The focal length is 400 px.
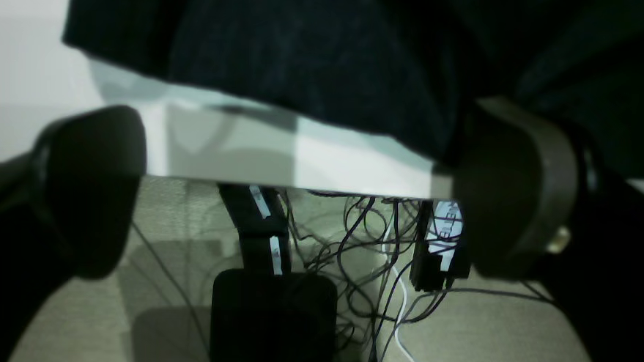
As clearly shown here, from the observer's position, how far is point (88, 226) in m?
0.070

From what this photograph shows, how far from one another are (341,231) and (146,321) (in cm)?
40.7

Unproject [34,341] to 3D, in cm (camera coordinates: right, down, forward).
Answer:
(-56.7, 31.6, 76.6)

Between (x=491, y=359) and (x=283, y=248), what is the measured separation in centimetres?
46.6

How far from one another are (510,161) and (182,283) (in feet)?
2.426

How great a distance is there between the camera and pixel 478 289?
75.0 centimetres

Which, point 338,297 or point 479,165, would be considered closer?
point 479,165

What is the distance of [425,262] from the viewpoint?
2.431ft

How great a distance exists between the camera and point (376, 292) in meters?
0.756

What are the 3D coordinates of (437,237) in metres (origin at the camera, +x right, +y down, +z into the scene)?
(0.208, 0.102, 0.728)

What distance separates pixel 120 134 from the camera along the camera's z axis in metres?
0.080

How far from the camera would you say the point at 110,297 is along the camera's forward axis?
2.405 feet

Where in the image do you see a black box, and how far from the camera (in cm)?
[275, 336], 71.8 cm

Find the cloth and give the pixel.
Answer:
(289,14)

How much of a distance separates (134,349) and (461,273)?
0.642m

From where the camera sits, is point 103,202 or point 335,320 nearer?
point 103,202

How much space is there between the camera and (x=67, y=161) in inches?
2.52

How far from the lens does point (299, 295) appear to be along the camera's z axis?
71.7cm
